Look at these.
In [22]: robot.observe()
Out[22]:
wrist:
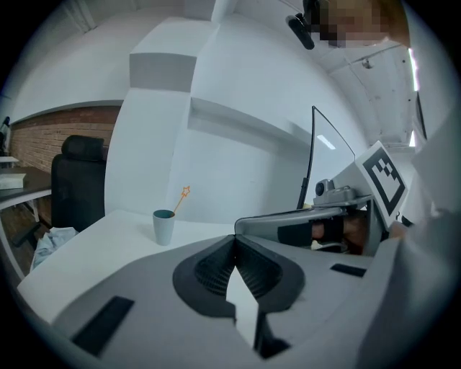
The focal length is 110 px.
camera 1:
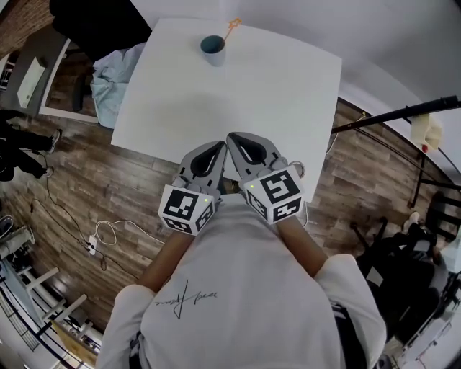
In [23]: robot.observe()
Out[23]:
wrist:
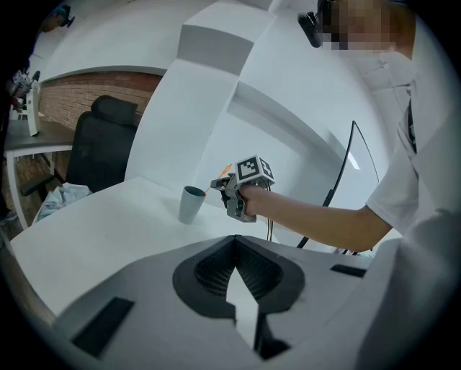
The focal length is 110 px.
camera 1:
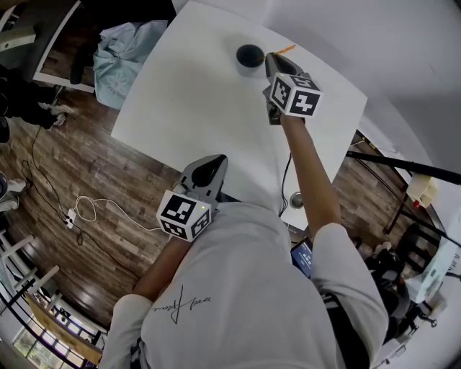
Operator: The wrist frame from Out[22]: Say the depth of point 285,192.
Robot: I'd say 0.995 meters.
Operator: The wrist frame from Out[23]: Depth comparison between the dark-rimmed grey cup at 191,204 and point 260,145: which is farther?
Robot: The farther one is point 260,145.
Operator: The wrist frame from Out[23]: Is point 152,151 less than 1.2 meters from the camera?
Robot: yes
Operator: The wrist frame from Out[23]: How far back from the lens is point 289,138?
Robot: It's roughly 0.759 meters from the lens.
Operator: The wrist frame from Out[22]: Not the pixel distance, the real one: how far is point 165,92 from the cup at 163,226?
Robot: Roughly 0.694 meters in a straight line.
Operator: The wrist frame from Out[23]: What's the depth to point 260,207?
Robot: Somewhere near 0.240 meters.
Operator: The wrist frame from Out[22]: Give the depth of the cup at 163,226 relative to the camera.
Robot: Its depth is about 0.320 meters.
